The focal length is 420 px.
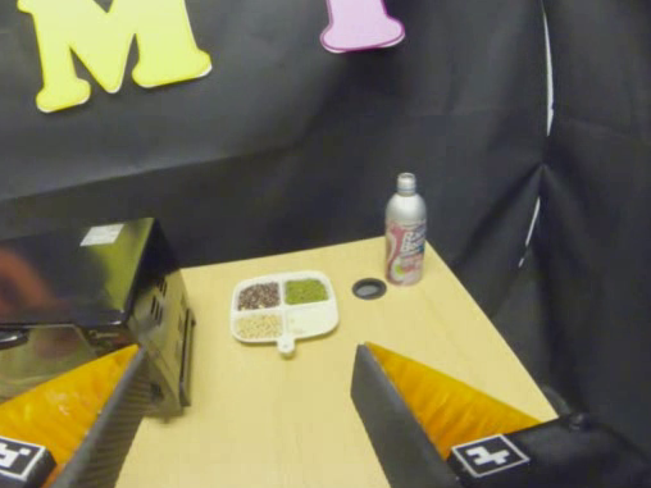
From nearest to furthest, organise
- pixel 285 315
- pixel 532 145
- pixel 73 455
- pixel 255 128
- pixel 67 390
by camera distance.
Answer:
pixel 73 455, pixel 67 390, pixel 285 315, pixel 255 128, pixel 532 145

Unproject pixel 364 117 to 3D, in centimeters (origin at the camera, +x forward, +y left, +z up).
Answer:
(75.7, -8.2, 27.2)

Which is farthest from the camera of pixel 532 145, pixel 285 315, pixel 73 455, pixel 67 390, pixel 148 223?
pixel 532 145

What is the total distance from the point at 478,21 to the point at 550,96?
0.27 metres

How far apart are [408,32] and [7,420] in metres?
0.84

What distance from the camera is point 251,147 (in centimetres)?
74.2

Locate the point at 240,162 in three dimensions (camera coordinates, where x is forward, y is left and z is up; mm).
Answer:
(751, 159, 175)

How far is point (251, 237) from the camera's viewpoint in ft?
2.74

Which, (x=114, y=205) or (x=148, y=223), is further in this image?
(x=114, y=205)

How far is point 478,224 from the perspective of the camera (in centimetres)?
94.3

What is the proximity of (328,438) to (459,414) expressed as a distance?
0.36m

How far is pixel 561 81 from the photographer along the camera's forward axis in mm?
741

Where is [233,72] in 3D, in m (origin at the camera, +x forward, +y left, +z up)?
(0.665, 0.156, 0.349)

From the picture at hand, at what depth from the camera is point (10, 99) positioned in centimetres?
56.9

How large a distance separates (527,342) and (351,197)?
72.2 centimetres

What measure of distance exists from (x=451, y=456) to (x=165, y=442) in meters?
0.43

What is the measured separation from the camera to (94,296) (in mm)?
357

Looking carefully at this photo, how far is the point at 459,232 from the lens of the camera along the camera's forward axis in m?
0.94

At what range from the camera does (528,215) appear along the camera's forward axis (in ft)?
3.17

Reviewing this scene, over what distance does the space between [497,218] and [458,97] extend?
34.9 cm

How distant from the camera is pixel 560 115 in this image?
787 millimetres

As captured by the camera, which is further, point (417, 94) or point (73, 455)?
point (417, 94)

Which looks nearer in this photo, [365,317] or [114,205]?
[365,317]
